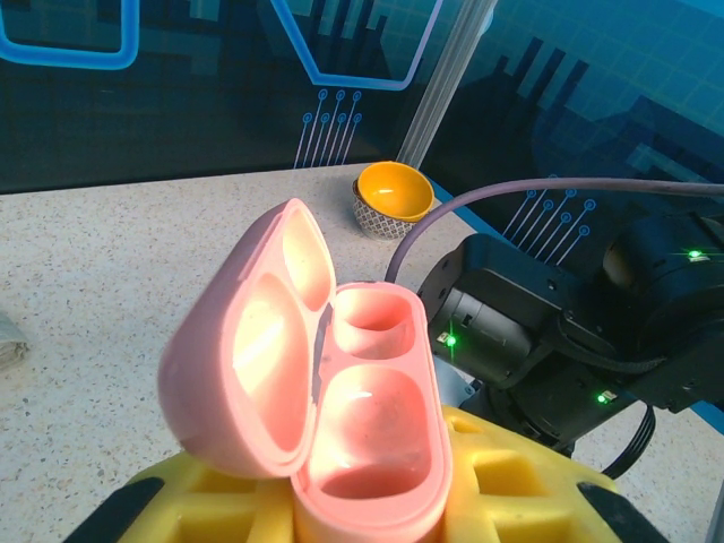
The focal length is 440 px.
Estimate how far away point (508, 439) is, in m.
0.073
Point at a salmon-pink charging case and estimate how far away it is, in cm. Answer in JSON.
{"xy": [295, 376], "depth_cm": 6.5}
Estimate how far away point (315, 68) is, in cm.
64.2
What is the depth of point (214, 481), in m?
0.066
